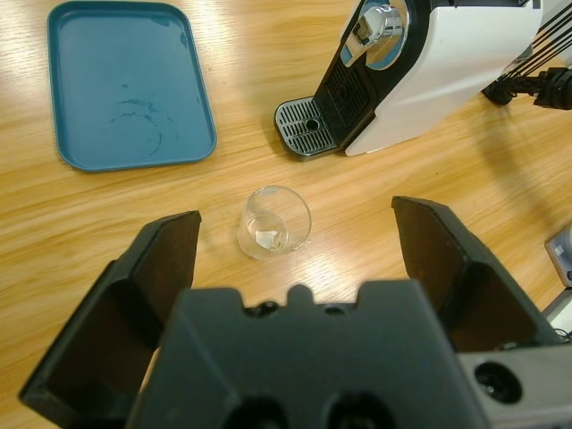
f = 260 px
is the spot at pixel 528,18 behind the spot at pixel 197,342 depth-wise Yep
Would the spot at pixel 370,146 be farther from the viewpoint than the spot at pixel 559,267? Nope
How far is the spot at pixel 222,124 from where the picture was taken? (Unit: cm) 36 centimetres
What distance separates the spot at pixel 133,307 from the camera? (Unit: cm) 8 centimetres
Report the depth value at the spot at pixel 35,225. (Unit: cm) 27 centimetres
